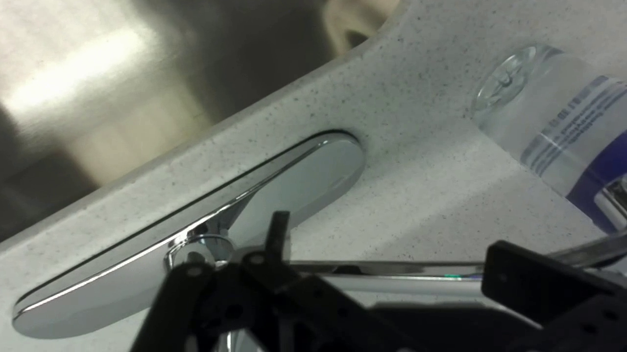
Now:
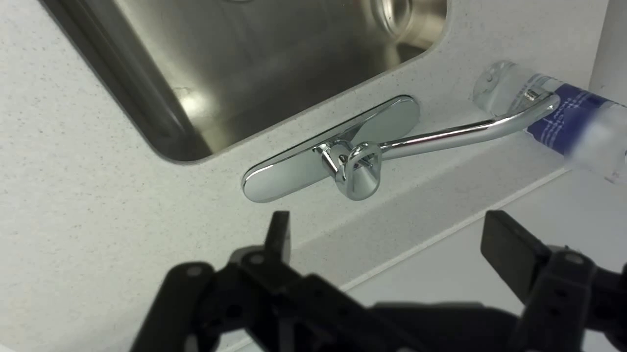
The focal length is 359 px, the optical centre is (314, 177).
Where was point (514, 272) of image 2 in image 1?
on the gripper
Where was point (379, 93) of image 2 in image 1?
[273, 134]
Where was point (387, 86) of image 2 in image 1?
[289, 121]
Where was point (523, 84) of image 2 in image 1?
[574, 98]
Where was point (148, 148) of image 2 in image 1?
out of view
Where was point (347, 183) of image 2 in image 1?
out of view
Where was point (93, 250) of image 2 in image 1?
out of view
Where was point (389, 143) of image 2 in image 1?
hidden
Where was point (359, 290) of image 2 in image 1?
out of view
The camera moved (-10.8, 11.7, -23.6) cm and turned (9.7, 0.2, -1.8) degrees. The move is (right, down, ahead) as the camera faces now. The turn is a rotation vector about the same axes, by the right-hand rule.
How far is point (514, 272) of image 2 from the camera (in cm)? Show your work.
In image 1: it moves with the camera, so can't triangulate
Depth by eye ≈ 13.4 cm
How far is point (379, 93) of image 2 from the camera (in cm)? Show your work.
In image 1: (273, 134)
Lens distortion: small
Without the rotation = (273, 134) rotated by (-9.7, -0.2, 1.8) degrees = (272, 194)
Disparity in x = 272 - 379 = -107 px
Pixels from centre = 272 - 314 = -42 px
Depth = (focal length × move right - pixels from centre × move ahead) / disparity = (359 × (-10.8) - (-42) × (-23.6)) / (-107) = (-3877.2 - 991.2) / (-107) = -4868.4 / (-107) = 45.5 cm
